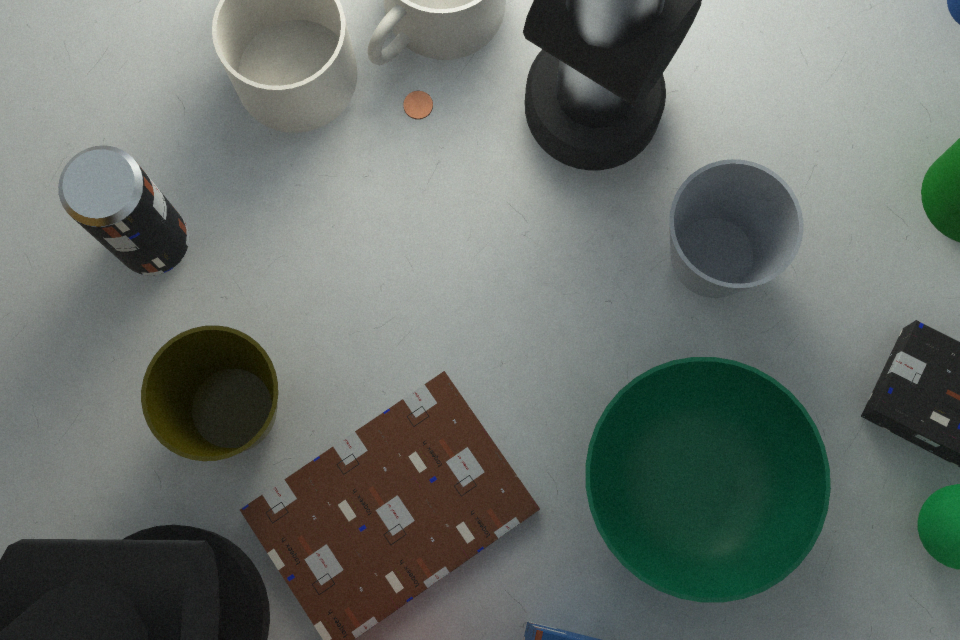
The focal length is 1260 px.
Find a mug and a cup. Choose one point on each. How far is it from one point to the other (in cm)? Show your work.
Mug: at (436, 28), depth ≈ 88.9 cm
Cup: at (733, 228), depth ≈ 90.9 cm
Difference across the image ≈ 25.6 cm
Depth difference = 90.9 - 88.9 = 2.0 cm
Straight-line distance = √(difference across the image² + depth difference²) = √(25.6² + 2.0²) = 25.7 cm
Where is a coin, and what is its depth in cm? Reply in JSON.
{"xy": [418, 105], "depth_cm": 93.1}
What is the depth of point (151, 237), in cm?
83.4
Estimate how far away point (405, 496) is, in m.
0.863
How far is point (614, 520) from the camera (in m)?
0.845
